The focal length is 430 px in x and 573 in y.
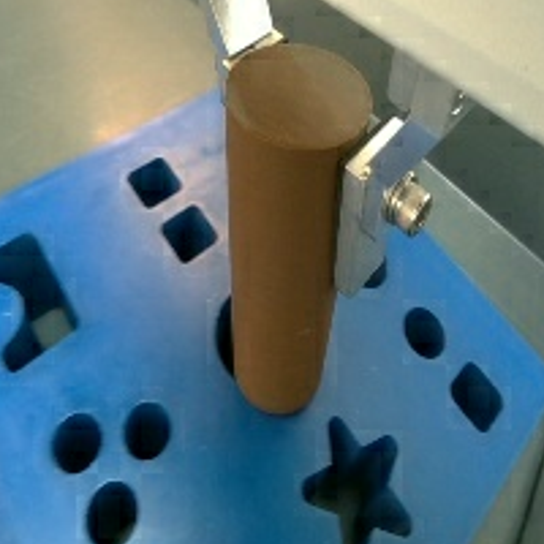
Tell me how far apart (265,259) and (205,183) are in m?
0.121

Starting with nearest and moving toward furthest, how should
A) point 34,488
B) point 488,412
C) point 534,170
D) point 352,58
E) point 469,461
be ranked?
point 34,488 < point 469,461 < point 488,412 < point 534,170 < point 352,58

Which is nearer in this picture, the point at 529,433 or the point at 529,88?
the point at 529,88

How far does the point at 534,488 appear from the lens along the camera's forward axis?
23.0cm

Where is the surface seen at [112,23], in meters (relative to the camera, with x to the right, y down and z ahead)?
(-0.137, -0.161, 0.376)

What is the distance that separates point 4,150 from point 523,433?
0.337m

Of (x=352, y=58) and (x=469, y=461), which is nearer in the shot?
(x=469, y=461)

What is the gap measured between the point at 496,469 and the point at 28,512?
18.9 centimetres

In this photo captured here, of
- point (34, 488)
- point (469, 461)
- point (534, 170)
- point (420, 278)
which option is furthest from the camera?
point (534, 170)

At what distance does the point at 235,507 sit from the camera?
16.0 centimetres

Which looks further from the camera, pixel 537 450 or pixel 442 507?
pixel 537 450

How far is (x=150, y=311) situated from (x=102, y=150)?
85 mm

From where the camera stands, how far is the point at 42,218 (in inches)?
8.28

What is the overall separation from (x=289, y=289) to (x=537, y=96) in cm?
7.6

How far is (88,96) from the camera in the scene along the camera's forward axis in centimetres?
32.9

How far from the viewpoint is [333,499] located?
0.213 metres

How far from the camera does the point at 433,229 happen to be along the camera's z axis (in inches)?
12.37

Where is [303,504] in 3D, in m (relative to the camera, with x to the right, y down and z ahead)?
(0.012, 0.069, 0.164)

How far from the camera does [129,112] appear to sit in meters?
0.327

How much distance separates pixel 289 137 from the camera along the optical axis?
10.3 centimetres

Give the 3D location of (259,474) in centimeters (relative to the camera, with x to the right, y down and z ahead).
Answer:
(-0.5, 6.1, 16.7)

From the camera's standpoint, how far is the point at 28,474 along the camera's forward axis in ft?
0.512

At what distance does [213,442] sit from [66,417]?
0.191ft
